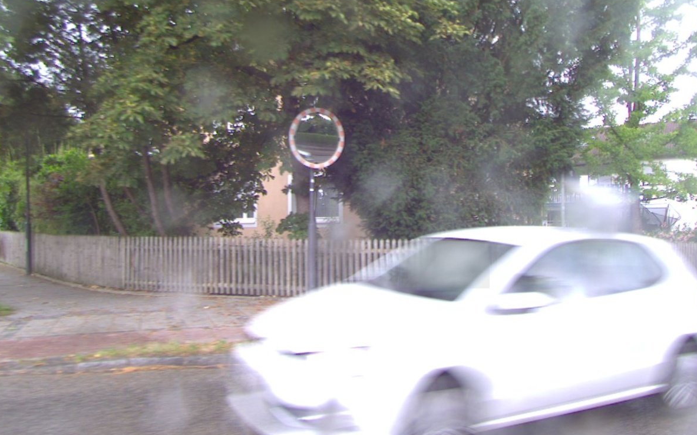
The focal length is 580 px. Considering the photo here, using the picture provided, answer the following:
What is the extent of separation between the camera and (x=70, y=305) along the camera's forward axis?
8.71 meters

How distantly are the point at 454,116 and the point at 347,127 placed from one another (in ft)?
6.00

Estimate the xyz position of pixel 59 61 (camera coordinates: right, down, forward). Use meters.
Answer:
(-4.40, -2.28, 8.74)

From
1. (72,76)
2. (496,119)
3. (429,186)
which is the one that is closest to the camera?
(72,76)

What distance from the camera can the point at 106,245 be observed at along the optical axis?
11.2 meters

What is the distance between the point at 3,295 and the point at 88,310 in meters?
2.85

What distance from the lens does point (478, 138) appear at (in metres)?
10.2

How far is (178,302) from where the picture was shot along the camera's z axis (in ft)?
29.6

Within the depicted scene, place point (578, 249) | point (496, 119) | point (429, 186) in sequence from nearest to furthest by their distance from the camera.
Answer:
1. point (578, 249)
2. point (429, 186)
3. point (496, 119)

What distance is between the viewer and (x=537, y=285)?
13.2 ft

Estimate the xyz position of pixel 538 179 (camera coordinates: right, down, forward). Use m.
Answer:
(3.55, -0.68, 10.93)

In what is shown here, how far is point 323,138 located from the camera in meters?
9.76

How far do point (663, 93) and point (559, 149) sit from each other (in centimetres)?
662

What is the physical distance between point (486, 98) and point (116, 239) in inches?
288

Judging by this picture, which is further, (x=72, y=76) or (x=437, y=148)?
(x=437, y=148)

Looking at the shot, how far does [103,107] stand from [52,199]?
9395mm

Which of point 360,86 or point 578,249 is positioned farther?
point 360,86

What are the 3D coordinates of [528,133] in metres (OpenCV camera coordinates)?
(3.09, -1.38, 10.03)

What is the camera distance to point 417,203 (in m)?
10.4

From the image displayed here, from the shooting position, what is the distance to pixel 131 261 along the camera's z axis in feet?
35.6

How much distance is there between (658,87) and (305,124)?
9438 millimetres

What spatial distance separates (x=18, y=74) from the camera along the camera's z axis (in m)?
10.4
